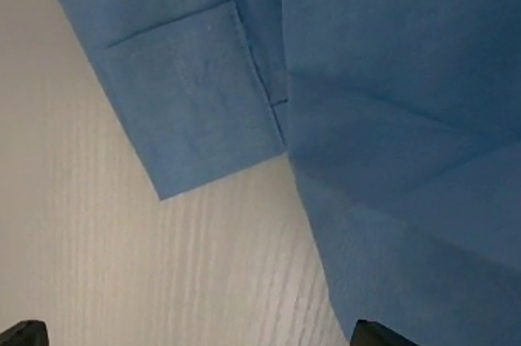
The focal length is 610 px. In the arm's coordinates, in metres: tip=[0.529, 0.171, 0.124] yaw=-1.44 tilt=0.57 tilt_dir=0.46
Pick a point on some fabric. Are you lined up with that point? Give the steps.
Fabric: at (475, 108)
Spot straight below the gripper: (252, 209)
Error right in the picture ≈ 0.079 m
Error up in the picture ≈ 0.044 m
Picture right, in the arm's axes = (cos(yaw), sin(yaw)) = (cos(-1.44), sin(-1.44)) = (0.130, -0.991)
Picture up, in the arm's axes = (-sin(yaw), cos(yaw)) = (0.991, 0.130)
Move = error right × picture right + error up × picture up = 0.079 × (0.130, -0.991) + 0.044 × (0.991, 0.130) = (0.054, -0.073) m
Target = tip + move = (0.529, 0.171) + (0.054, -0.073) = (0.583, 0.098) m
Length of the move = √(0.054² + (-0.073)²) = 0.091 m
Lined up (within 0.02 m)? 0.091 ≥ 0.02, so no
